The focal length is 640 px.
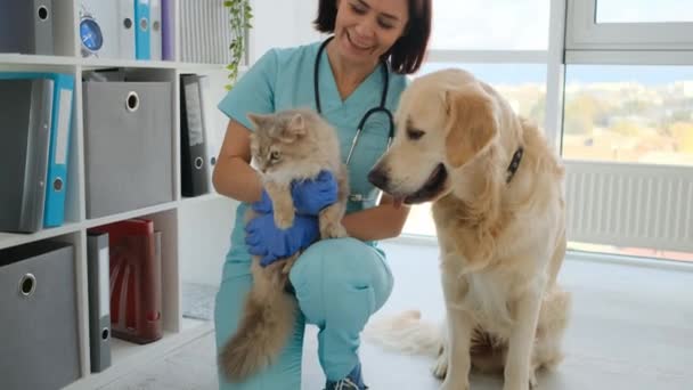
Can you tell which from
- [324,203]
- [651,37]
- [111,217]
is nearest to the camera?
[324,203]

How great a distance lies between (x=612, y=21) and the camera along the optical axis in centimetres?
329

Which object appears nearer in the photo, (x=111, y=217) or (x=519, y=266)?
(x=519, y=266)

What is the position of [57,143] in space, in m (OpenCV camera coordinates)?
(-0.73, -0.13, 1.62)

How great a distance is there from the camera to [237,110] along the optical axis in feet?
5.68

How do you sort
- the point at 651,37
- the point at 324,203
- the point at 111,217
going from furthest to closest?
1. the point at 651,37
2. the point at 111,217
3. the point at 324,203

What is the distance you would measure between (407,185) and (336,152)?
0.78 ft

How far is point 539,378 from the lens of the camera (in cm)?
191

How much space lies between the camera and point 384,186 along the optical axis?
1428 millimetres

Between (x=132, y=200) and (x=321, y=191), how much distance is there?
72 cm

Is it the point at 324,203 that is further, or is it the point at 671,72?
the point at 671,72

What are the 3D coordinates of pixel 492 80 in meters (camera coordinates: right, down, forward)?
(0.82, -0.64, 3.57)

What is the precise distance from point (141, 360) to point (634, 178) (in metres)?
2.52

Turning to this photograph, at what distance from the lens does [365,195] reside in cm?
176

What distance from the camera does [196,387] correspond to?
180 cm

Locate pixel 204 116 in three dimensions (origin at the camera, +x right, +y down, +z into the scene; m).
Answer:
(-0.48, -0.27, 2.18)

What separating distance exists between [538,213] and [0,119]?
1311 mm

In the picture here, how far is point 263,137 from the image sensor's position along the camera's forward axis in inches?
60.1

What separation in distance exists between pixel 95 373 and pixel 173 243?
1.57 feet

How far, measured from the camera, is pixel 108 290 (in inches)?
71.9

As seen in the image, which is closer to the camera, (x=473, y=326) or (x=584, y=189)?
(x=473, y=326)

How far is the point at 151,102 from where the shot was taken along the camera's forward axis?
6.33 feet

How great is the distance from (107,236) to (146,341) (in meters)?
0.41
